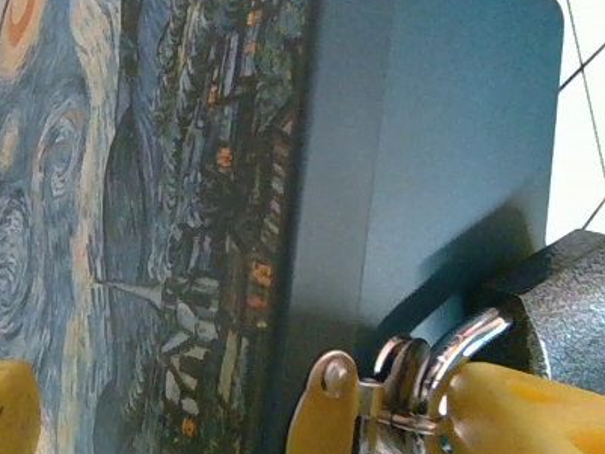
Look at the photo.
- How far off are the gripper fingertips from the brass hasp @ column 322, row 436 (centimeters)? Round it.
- The brass hasp @ column 322, row 436 is 2 cm away.
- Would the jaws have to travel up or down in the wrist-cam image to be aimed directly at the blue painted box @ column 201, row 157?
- Should be up.
